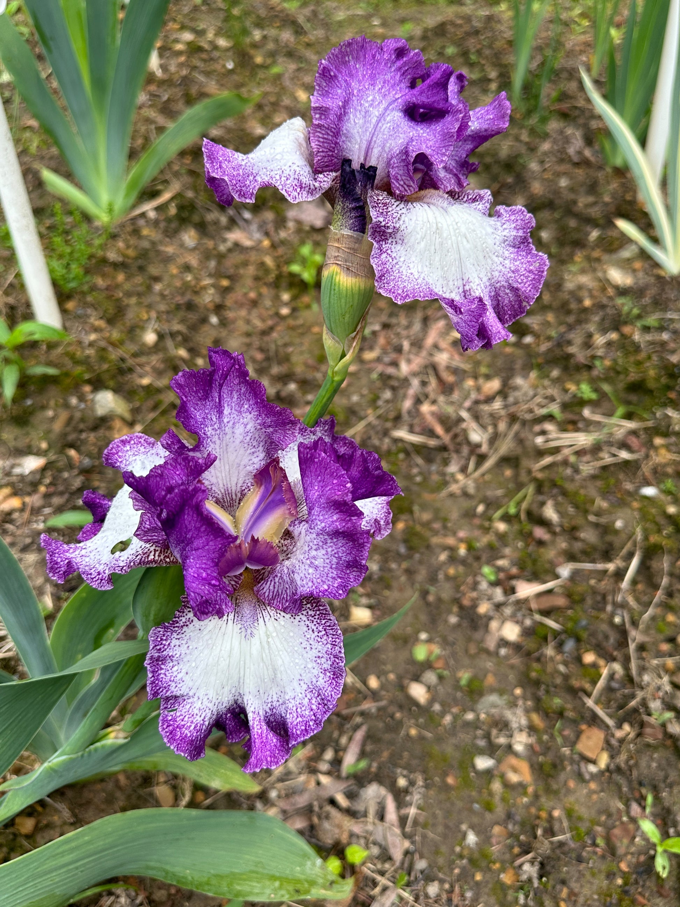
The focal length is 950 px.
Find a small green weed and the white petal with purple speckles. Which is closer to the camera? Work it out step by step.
Small green weed: at (72, 249), depth ≈ 68.3 cm
White petal with purple speckles: at (246, 677), depth ≈ 33.4 cm
Comparison: 33.4 < 68.3
Closer: white petal with purple speckles
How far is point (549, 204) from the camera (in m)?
0.795
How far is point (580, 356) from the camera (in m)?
0.709
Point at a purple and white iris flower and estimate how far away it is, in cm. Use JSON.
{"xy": [241, 560], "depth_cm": 34.6}
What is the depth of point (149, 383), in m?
0.648
